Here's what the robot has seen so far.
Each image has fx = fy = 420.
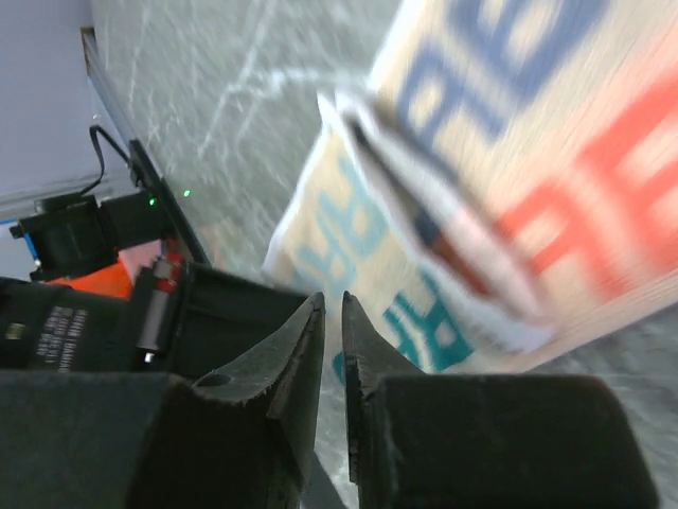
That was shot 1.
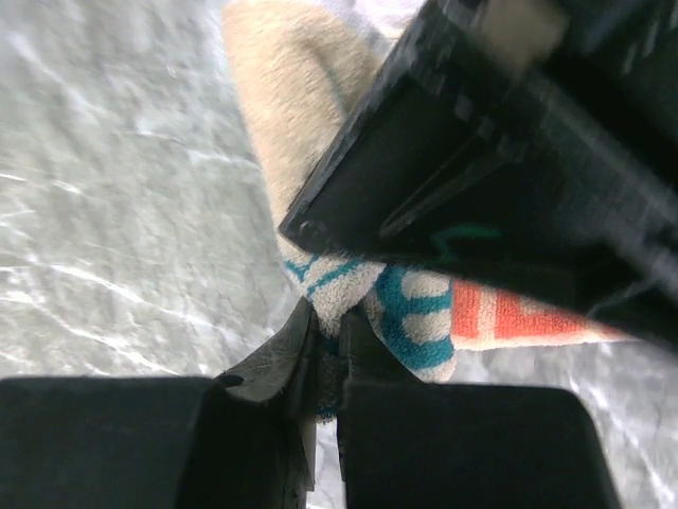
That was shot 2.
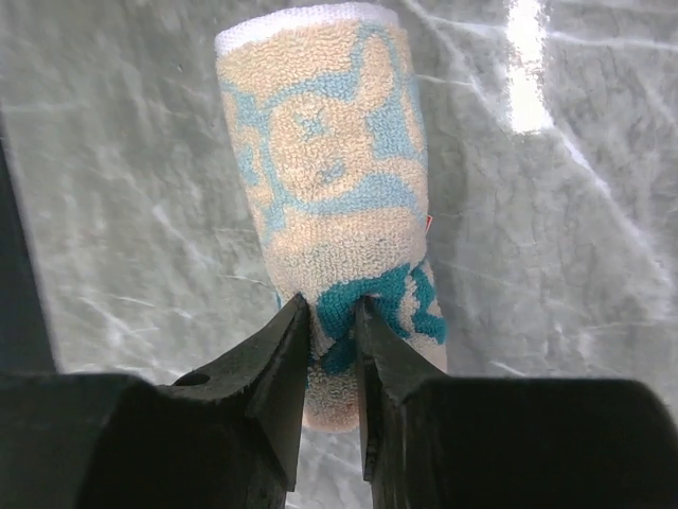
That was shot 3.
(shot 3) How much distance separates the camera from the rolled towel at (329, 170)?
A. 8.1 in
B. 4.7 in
B. 4.7 in
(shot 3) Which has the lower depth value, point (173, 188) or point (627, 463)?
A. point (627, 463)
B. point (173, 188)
A. point (627, 463)
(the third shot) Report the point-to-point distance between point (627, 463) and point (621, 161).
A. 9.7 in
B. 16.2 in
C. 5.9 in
C. 5.9 in
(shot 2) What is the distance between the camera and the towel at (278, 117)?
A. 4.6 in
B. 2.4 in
A. 4.6 in
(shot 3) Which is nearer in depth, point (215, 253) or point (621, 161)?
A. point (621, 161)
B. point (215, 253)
A. point (621, 161)
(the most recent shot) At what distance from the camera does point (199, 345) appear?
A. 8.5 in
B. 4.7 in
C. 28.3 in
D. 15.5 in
A. 8.5 in
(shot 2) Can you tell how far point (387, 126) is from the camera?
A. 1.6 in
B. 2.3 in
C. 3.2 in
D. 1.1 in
C. 3.2 in
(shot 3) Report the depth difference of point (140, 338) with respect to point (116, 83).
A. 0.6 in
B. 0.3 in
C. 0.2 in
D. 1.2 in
D. 1.2 in
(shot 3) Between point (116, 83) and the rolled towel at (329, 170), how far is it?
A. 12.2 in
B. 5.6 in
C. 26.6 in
B. 5.6 in
